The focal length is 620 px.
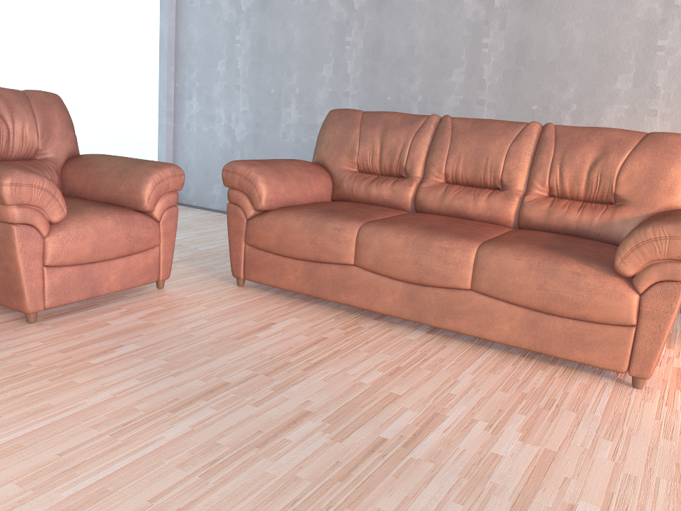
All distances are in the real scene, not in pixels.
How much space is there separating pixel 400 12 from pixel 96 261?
2845mm

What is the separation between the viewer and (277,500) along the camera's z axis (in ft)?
4.90

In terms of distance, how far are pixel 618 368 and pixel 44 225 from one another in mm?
2283

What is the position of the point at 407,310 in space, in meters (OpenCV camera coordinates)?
(0.30, 0.24, 2.75)

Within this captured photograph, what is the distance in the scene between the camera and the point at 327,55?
15.5 ft

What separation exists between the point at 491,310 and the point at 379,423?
865 millimetres

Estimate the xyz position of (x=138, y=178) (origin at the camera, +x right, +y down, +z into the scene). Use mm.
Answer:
(-946, -362, 2917)

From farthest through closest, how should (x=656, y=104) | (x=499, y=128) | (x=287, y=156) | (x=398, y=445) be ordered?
(x=287, y=156) > (x=656, y=104) > (x=499, y=128) > (x=398, y=445)

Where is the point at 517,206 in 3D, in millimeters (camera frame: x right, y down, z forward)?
(876, -242, 3069)

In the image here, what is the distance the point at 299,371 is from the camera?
7.38ft

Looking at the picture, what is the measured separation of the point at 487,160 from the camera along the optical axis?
10.5 feet

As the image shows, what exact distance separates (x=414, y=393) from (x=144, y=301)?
4.66 feet

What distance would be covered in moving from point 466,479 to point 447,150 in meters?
2.03

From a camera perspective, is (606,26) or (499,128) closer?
(499,128)

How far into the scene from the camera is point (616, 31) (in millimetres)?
3725

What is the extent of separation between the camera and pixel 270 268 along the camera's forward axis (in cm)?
311

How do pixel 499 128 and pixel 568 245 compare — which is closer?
pixel 568 245

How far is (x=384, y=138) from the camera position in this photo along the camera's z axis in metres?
3.48

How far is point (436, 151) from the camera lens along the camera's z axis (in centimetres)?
333

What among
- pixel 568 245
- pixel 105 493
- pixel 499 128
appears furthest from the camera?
pixel 499 128

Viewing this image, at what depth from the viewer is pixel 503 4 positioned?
4032mm

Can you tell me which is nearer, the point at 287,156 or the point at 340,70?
the point at 340,70

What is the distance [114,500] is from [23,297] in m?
1.30
